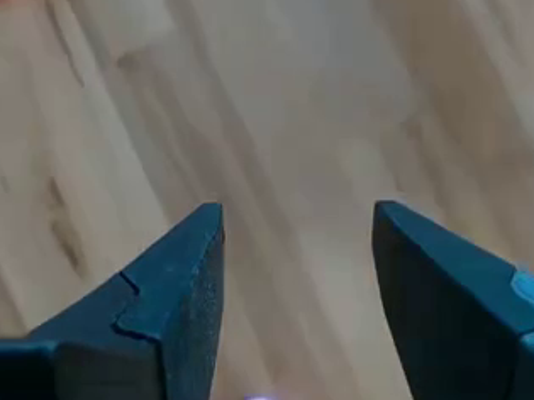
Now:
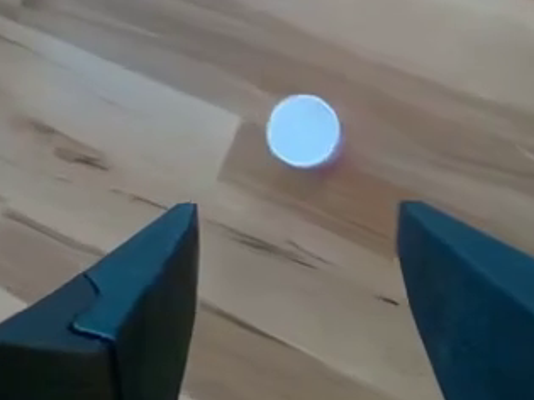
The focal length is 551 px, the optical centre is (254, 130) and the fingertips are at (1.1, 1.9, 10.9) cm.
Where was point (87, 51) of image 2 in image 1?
[137, 158]
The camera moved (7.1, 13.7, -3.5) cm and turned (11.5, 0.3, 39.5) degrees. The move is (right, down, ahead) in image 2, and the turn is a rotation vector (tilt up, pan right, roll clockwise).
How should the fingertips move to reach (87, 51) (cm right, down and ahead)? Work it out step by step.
Match in image 1: (137, 158)
Lens distortion: small
Without the rotation = (137, 158) rotated by (-11.5, -0.3, -39.5) degrees = (213, 336)
Disparity in y = 336 - 51 = 285 px
Pixels from centre = 336 - 130 = 206 px
Depth = (focal length * move down - pixels from centre * move ahead) / disparity = (551 * 13.7 - 206 * (-3.5)) / 285 = (7548.7 - (-721)) / 285 = 8269.7 / 285 = 29.0 cm
Right of the camera = (x - centre x) * depth / focal length = (87 - 254) * 29.0 / 551 = -8.8 cm
Down from the camera = (y - centre y) * depth / focal length = (51 - 130) * 29.0 / 551 = -4.2 cm
From the fingertips = (right, down, depth) - fingertips = (-8.8, -4.2, 29.0) - (1.1, 1.9, 10.9) = (-9.9, -6.1, 18.1) cm
Between the fingers? no
